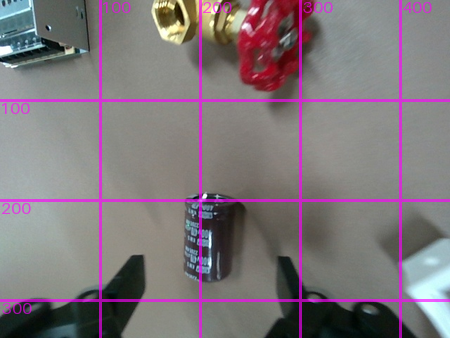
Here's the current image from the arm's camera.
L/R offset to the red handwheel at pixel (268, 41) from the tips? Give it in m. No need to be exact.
0.03 m right
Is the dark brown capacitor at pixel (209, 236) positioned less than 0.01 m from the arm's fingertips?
No
